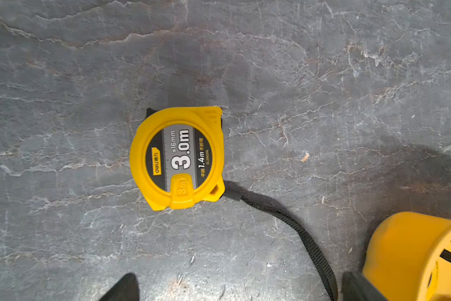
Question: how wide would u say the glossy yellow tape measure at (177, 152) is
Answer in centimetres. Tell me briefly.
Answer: It measures about 5.6 cm.

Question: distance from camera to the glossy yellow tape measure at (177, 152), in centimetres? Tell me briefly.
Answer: Close to 15.1 cm.

